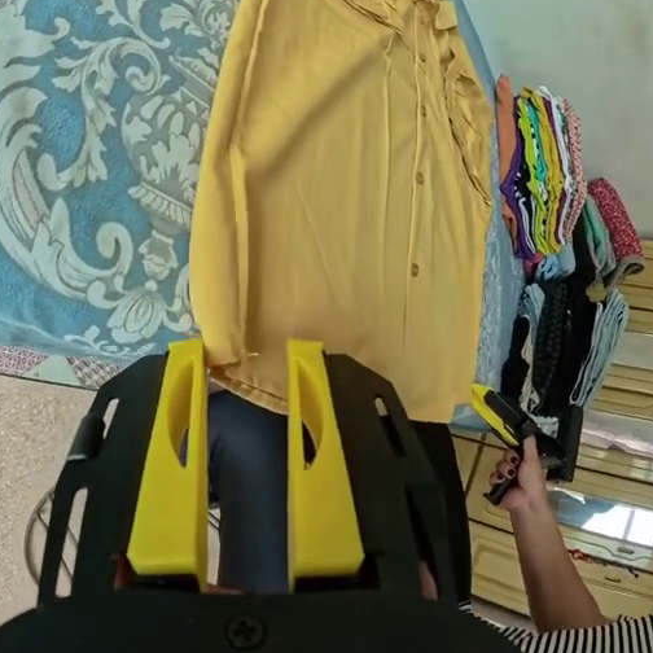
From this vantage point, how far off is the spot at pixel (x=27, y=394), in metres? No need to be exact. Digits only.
0.72
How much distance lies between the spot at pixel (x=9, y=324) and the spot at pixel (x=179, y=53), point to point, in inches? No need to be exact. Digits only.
10
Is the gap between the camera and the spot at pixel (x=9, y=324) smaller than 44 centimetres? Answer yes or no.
Yes
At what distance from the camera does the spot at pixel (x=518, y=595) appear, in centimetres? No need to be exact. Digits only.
189
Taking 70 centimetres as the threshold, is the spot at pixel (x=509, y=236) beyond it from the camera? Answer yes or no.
Yes
